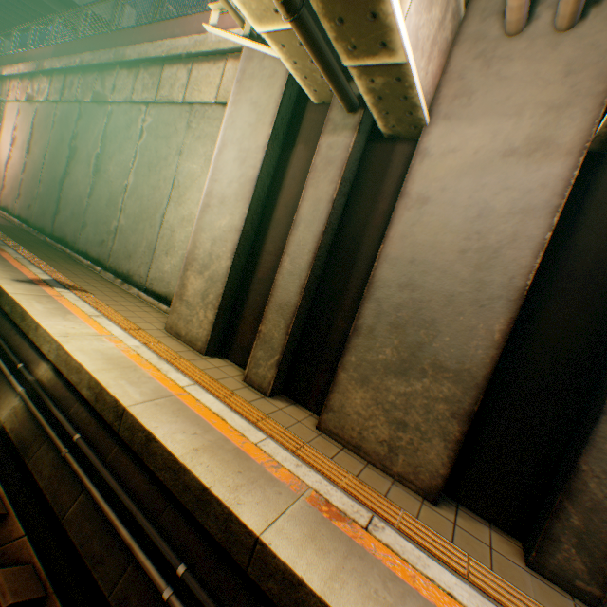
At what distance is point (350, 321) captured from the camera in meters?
4.43

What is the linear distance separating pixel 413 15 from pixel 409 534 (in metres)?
4.87

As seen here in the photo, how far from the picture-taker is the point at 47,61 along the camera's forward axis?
1141cm

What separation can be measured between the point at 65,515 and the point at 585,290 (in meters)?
5.92

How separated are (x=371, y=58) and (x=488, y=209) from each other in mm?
1942

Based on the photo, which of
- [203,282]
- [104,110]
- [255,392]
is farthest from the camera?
[104,110]

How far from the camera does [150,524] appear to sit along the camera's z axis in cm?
281

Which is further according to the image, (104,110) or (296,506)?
(104,110)

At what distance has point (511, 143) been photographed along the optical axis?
3.25 m

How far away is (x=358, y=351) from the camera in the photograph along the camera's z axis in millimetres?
3975

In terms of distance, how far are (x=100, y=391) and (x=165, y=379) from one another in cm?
76

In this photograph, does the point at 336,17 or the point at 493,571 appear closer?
the point at 336,17

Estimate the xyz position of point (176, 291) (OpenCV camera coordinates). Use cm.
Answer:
(-247, -23, 591)

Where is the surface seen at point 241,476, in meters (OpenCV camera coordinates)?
(-0.59, 1.65, 2.90)

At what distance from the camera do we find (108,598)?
106 inches

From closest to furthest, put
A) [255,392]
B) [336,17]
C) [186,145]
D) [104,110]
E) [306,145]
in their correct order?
[336,17] < [255,392] < [306,145] < [186,145] < [104,110]

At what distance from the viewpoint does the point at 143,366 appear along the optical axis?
4344 millimetres

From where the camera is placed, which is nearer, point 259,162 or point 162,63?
point 259,162

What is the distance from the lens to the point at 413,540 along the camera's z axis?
2807 mm

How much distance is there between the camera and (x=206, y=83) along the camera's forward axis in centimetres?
701

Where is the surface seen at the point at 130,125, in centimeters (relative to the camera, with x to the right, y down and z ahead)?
(-492, -505, 862)

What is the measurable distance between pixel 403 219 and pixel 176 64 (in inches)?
302

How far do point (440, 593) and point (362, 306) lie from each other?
2761mm
